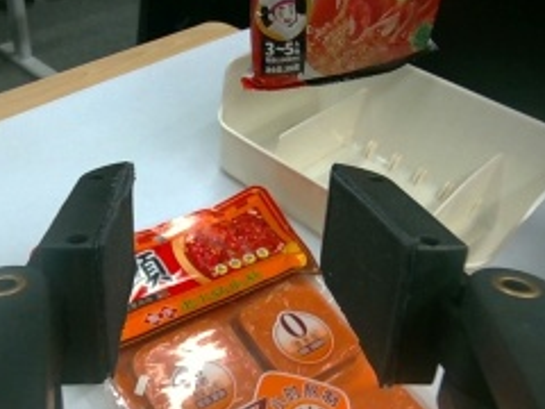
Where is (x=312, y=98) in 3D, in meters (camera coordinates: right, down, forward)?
(0.035, -0.100, 0.484)

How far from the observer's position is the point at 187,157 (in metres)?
0.437

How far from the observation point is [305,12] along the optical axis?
35.2 cm

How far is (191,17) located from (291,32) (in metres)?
1.357

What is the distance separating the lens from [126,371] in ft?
0.841

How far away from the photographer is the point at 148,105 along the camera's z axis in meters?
0.492

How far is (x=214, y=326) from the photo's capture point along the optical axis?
0.288m

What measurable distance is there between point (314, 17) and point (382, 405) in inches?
10.02

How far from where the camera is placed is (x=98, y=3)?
2365 millimetres

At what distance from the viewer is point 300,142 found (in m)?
0.408

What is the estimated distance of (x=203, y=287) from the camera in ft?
1.033

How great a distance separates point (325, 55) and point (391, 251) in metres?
0.318

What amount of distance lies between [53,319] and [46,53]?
2.123 m

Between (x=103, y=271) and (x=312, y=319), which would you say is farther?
(x=312, y=319)

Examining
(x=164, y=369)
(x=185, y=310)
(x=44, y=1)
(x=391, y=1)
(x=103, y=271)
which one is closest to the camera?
(x=103, y=271)

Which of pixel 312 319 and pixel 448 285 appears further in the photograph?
pixel 312 319

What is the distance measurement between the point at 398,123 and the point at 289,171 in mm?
136

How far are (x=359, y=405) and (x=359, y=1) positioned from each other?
0.871ft

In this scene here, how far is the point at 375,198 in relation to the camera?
0.318ft

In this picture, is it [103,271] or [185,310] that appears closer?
[103,271]

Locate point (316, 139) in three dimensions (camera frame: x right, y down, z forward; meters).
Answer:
(0.035, -0.054, 0.429)

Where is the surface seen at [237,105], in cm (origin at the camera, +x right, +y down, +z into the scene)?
(-3.1, -8.2, 41.6)

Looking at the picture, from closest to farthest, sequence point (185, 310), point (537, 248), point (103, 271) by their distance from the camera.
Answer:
point (103, 271), point (185, 310), point (537, 248)
